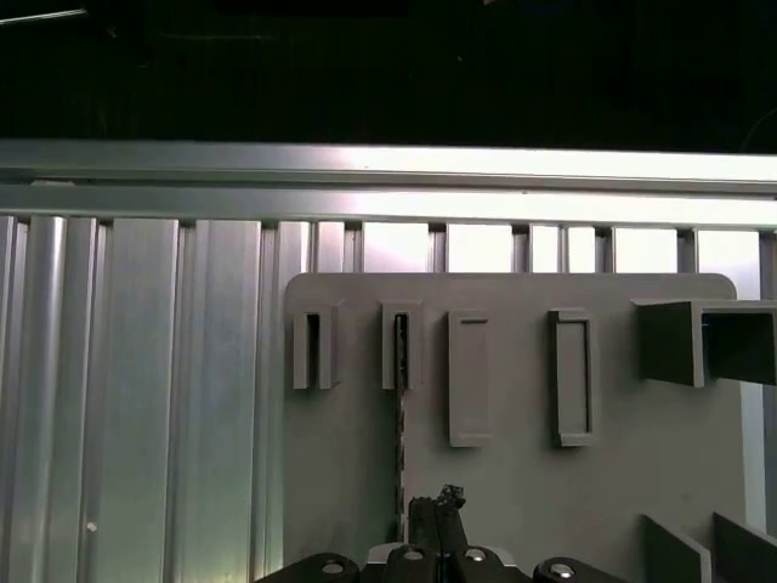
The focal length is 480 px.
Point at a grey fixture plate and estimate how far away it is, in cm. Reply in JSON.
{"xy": [659, 458], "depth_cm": 21.5}
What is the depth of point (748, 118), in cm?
92.5
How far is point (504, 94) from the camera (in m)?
0.917
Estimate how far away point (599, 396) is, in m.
0.205
